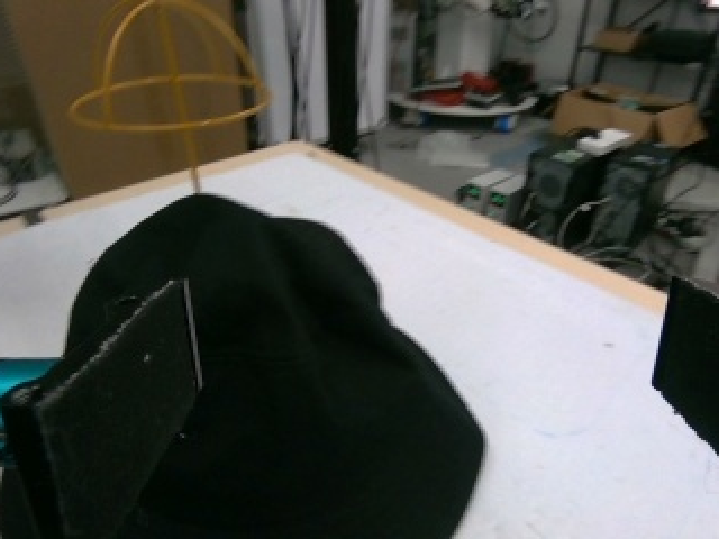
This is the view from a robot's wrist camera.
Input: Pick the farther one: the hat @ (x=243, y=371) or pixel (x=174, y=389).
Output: the hat @ (x=243, y=371)
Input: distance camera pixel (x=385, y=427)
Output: approx. 256mm
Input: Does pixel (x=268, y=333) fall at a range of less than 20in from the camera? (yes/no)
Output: yes
